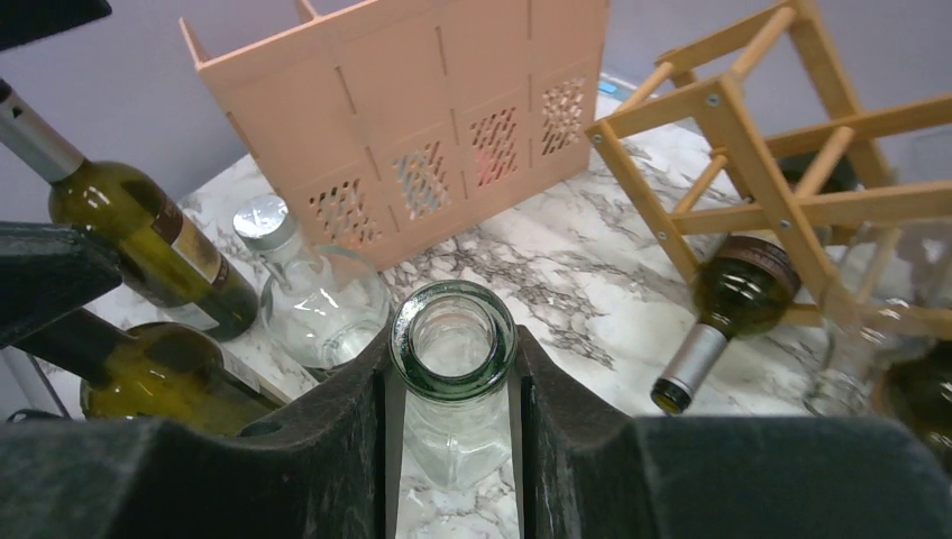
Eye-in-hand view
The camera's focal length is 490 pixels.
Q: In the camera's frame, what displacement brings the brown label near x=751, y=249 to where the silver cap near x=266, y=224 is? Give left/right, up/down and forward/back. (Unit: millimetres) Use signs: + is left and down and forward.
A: [332, -10, -99]
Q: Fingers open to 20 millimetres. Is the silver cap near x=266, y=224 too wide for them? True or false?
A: true
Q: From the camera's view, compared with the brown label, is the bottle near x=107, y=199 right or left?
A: left
